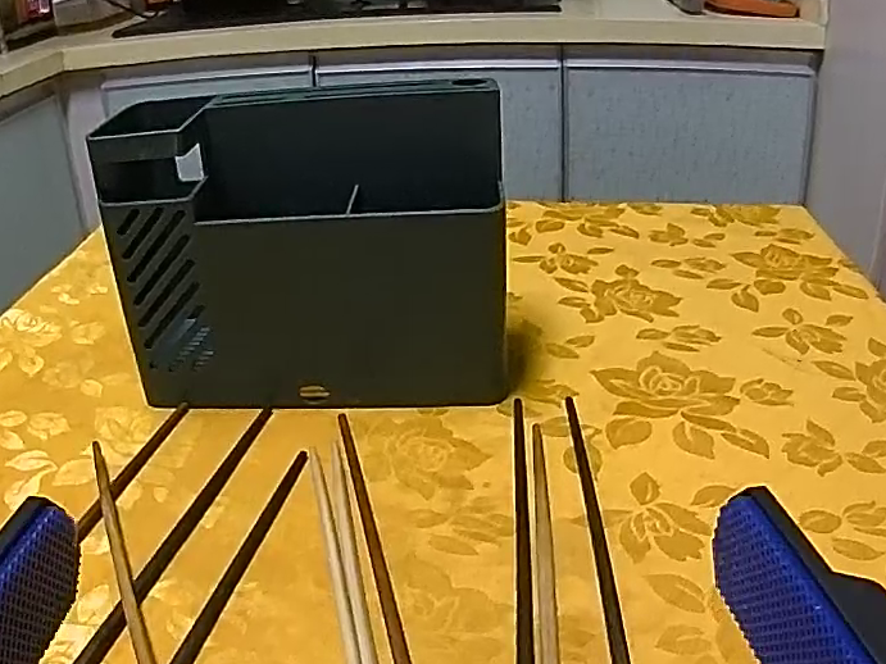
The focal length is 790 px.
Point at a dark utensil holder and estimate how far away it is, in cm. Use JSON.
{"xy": [308, 241], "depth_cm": 39.0}
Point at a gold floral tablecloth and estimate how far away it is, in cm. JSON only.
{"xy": [725, 395], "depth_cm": 41.7}
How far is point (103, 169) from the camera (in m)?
0.390
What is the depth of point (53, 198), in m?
1.226
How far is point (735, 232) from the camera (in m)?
0.617
